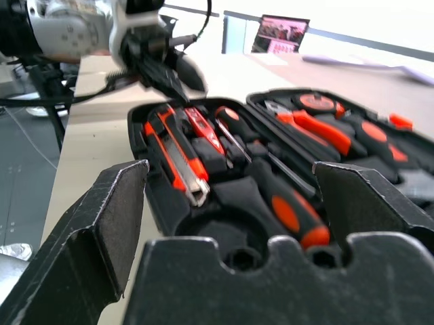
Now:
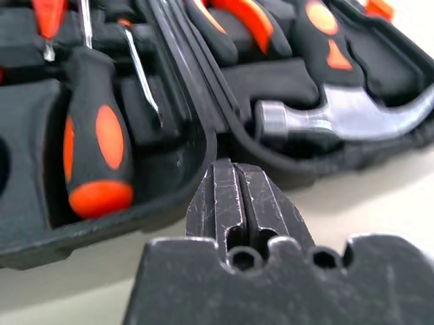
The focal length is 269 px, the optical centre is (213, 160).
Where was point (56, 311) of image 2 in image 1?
out of view
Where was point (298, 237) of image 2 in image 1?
on the gripper
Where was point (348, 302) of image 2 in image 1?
on the gripper
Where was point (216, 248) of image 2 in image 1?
on the gripper
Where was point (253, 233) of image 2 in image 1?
on the gripper
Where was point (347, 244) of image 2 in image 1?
on the gripper
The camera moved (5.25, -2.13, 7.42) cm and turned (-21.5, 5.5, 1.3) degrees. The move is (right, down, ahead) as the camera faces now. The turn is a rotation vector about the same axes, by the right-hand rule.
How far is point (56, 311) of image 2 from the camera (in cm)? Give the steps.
Match in image 1: out of view, so can't triangulate
Estimated depth ≈ 10.3 cm
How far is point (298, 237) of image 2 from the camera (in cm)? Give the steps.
Match in image 1: it moves with the camera, so can't triangulate
Estimated depth ≈ 6.1 cm
